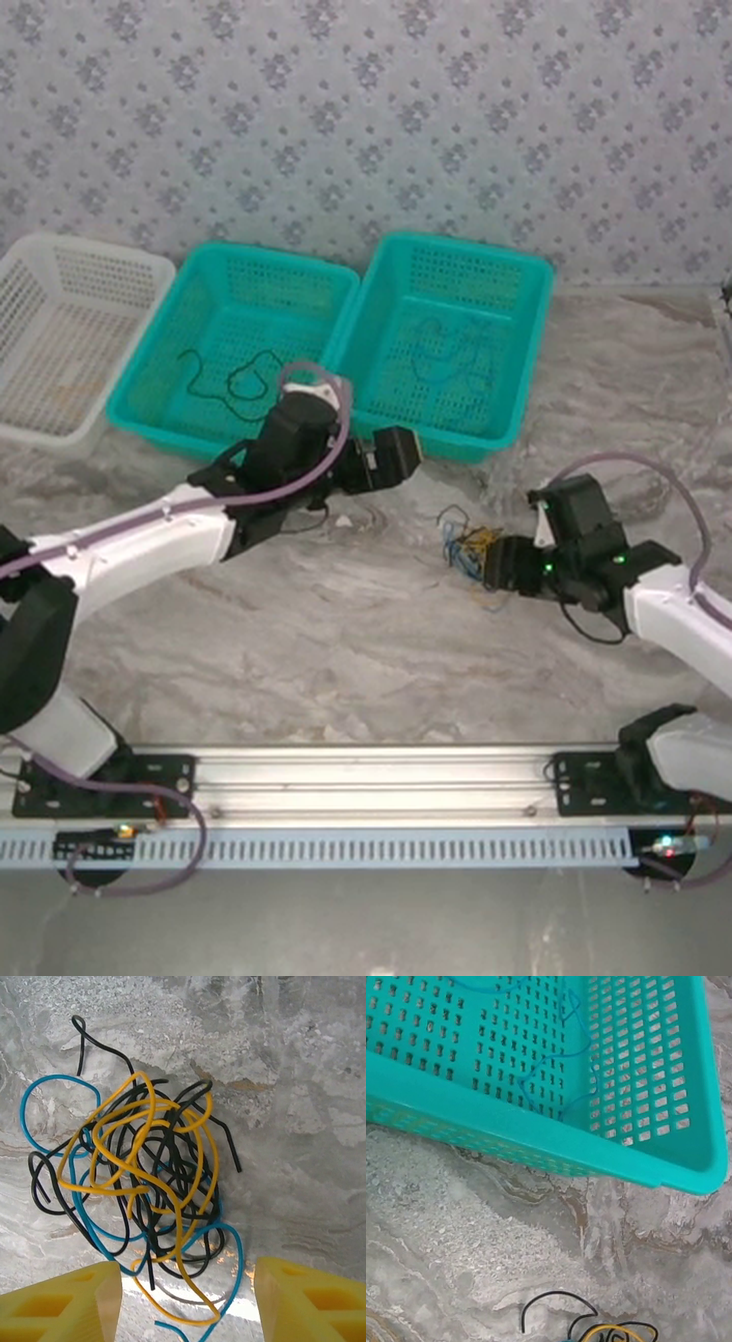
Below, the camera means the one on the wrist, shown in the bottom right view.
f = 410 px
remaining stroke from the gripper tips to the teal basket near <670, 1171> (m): 0.12
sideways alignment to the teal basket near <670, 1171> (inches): right: 2
